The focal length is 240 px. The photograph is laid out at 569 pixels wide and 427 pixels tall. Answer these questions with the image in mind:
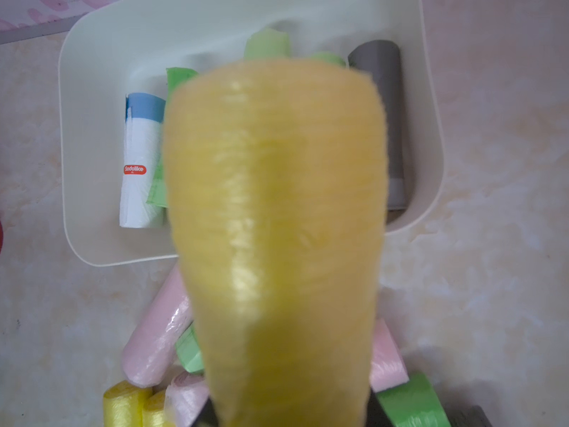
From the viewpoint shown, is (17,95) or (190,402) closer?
(190,402)

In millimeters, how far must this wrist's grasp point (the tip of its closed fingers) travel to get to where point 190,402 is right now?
216

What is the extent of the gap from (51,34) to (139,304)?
42.4 centimetres

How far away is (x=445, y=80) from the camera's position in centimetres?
24.5

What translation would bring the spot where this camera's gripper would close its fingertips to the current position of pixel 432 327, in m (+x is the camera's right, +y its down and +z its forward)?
(0.146, 0.055, 0.141)

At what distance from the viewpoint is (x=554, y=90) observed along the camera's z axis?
0.731ft

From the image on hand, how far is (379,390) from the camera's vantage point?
20.4cm

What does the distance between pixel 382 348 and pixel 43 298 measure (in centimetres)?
47.0

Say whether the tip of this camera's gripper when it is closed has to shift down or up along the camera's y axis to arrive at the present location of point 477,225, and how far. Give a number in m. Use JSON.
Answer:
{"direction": "up", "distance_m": 0.040}

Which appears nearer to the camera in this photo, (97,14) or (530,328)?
(530,328)

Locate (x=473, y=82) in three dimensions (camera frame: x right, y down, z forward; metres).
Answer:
(0.189, -0.122, 0.239)

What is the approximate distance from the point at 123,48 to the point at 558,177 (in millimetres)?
477

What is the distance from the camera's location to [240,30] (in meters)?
0.286

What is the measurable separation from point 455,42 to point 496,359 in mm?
292

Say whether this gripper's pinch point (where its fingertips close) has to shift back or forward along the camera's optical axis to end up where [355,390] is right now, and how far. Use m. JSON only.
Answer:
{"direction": "back", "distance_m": 0.043}

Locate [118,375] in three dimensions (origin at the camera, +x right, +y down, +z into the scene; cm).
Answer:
(-22.2, 20.3, 32.0)

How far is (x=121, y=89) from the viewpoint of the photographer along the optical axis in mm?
327

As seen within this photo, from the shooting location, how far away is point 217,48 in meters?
0.301

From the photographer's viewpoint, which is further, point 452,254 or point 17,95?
point 17,95

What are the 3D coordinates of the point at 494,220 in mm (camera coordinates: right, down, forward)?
(201, 6, 229)

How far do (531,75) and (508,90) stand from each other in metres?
0.022

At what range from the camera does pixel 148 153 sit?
273 mm

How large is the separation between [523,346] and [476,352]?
1.55 inches

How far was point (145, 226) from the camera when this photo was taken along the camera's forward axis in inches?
10.78

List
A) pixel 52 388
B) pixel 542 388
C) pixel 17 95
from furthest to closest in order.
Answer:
pixel 17 95, pixel 52 388, pixel 542 388

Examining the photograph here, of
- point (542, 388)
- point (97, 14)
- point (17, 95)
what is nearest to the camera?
point (542, 388)

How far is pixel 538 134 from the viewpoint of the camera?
0.224 meters
